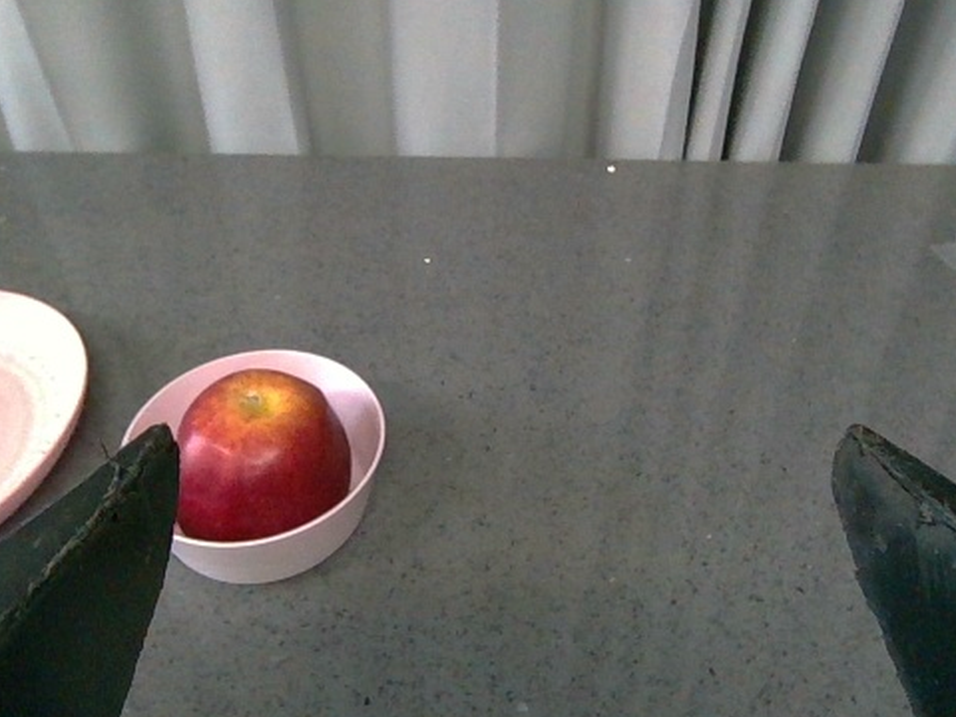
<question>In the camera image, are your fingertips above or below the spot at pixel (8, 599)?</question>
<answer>The fingertips appear above the spot at pixel (8, 599) in the camera image.</answer>
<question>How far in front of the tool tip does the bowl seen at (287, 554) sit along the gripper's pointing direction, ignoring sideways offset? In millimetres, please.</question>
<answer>About 150 millimetres, forward only.</answer>
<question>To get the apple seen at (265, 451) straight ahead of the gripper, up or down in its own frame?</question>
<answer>The gripper should go down.</answer>
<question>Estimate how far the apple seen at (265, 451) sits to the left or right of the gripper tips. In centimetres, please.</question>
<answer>Estimate: 8.0 centimetres to the left.</answer>
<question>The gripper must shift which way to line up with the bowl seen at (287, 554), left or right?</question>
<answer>Left, that's it.</answer>
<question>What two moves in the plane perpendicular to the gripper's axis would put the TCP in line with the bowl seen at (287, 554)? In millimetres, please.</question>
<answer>The gripper should go 72 millimetres to the left and 198 millimetres down.</answer>
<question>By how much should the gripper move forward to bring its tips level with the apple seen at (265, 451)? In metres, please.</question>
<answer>0.168 metres ahead.</answer>
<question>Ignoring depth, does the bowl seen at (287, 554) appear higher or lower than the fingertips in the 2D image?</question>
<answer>The bowl seen at (287, 554) is lower in the 2D image.</answer>
